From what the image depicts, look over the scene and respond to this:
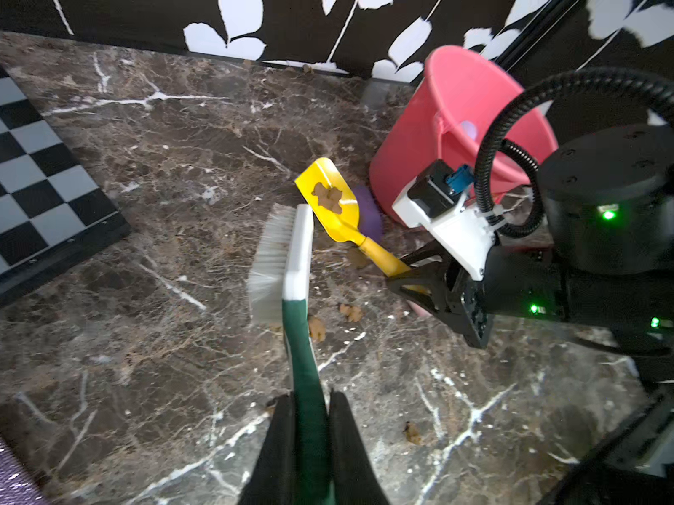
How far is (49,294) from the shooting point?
0.791ft

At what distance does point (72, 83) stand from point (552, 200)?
20.16 inches

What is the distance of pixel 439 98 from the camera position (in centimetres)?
32.7

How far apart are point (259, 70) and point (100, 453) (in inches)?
20.83

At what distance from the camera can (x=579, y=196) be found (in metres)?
0.17

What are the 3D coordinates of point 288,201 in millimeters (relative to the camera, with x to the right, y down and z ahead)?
(-72, -69, 403)

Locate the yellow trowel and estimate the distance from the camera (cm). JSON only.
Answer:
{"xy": [339, 228], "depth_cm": 33.2}

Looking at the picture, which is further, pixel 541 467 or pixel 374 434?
pixel 541 467

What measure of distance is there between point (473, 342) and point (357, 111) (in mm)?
448

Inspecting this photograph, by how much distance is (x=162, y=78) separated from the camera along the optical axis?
383mm

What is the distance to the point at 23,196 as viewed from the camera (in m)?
0.23

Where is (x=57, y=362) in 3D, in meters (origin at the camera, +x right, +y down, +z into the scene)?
(-0.250, 0.092, 0.228)

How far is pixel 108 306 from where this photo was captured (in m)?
0.26

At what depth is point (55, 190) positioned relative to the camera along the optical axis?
249 mm

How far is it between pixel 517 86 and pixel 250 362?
50.9cm

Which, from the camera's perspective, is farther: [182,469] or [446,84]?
[446,84]

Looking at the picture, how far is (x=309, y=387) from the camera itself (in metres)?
0.09

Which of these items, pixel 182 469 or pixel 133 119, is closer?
pixel 182 469
